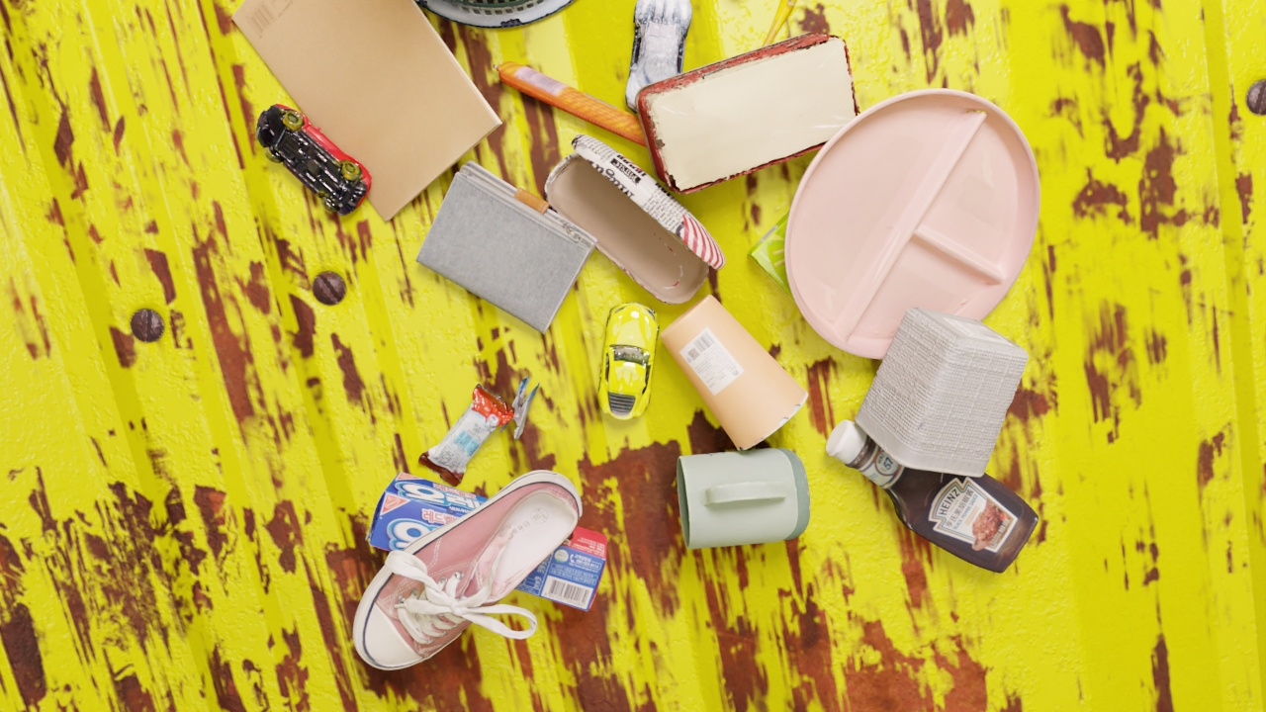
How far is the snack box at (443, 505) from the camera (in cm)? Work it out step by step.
Opposite edges: (376, 505), (602, 573)
True size ≈ 21.2 cm
Size in the image = √((602 − 376)² + (573 − 505)²) = 236 px
Focal length ≈ 910 px
Distance from the camera = focal length × true size ÷ size in the image = 910 × 21.2 ÷ 236 = 81.7 cm
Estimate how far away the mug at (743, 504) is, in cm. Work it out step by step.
Opposite edges: (678, 499), (809, 499)
True size ≈ 11.4 cm
Size in the image = 809 − 678 = 131 px
Distance from the camera = focal length × true size ÷ size in the image = 910 × 11.4 ÷ 131 = 79.2 cm
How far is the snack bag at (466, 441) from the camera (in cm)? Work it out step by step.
Opposite edges: (498, 398), (438, 473)
True size ≈ 8.6 cm
Size in the image = √((498 − 438)² + (473 − 398)²) = 96 px
Distance from the camera = focal length × true size ÷ size in the image = 910 × 8.6 ÷ 96 = 81.5 cm
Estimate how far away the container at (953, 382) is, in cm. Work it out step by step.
Opposite edges: (970, 319), (910, 468)
True size ≈ 13.5 cm
Size in the image = √((970 − 910)² + (468 − 319)²) = 161 px
Distance from the camera = focal length × true size ÷ size in the image = 910 × 13.5 ÷ 161 = 76.3 cm
